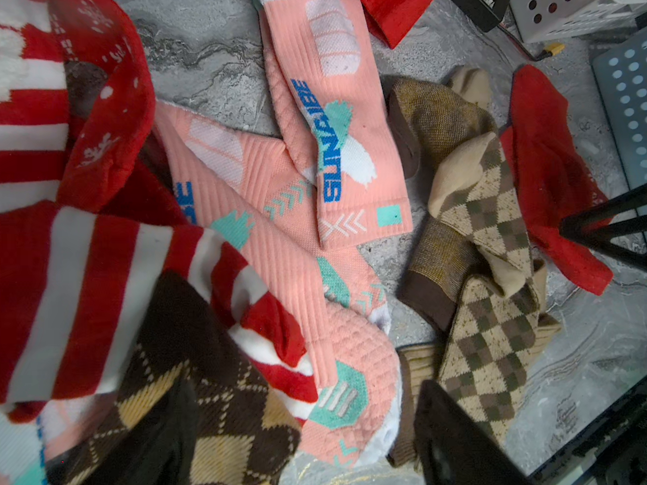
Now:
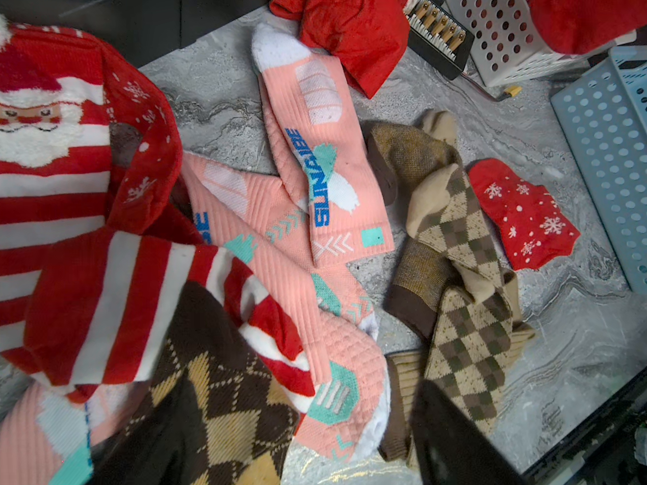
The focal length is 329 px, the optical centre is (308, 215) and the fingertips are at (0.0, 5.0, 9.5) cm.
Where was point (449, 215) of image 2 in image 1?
[477, 193]
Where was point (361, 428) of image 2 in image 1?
[369, 436]
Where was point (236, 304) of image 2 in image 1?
[226, 300]
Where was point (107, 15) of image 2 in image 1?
out of view
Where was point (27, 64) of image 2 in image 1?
out of view
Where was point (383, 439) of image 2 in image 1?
[392, 446]
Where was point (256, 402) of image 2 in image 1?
[248, 425]
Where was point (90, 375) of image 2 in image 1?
[34, 390]
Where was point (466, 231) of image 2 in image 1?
[496, 212]
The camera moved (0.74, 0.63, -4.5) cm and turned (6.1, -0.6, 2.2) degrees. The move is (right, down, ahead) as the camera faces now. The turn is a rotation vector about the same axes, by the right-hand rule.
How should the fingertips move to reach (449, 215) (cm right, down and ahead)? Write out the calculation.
Same point in image 1: (477, 193)
Lens distortion: small
Without the rotation = (477, 193) rotated by (-6.1, 0.6, -2.2) degrees = (481, 221)
Shift in x = 481 - 449 = 32 px
Pixels from centre = 481 - 308 = 173 px
Depth = (focal length * move right - pixels from centre * move ahead) / shift = (329 * 0.74 - 173 * (-4.5)) / 32 = (243.46 - (-778.5)) / 32 = 1021.96 / 32 = 31.9 cm
Right of the camera = (x - centre x) * depth / focal length = (449 - 308) * 31.9 / 329 = 13.7 cm
Down from the camera = (y - centre y) * depth / focal length = (215 - 215) * 31.9 / 329 = 0.0 cm
From the fingertips = (right, down, depth) - fingertips = (13.7, 0.0, 31.9) - (0.0, 5.0, 9.5) = (13.7, -5.0, 22.4) cm
Between the fingers? no
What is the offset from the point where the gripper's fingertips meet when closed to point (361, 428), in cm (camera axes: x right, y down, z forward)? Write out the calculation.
Same point in image 1: (369, 436)
Lens distortion: small
Without the rotation = (369, 436) rotated by (-6.1, 0.6, -2.2) degrees = (388, 489)
Shift in y = 489 - 428 = 61 px
Pixels from centre = 489 - 215 = 274 px
Depth = (focal length * move down - pixels from centre * move ahead) / shift = (329 * 0.63 - 274 * (-4.5)) / 61 = (207.27 - (-1233)) / 61 = 1440.27 / 61 = 23.6 cm
Right of the camera ≈ 3.8 cm
Down from the camera ≈ 14.4 cm
From the fingertips = (right, down, depth) - fingertips = (3.8, 14.4, 23.6) - (0.0, 5.0, 9.5) = (3.8, 9.4, 14.1) cm
Between the fingers? no
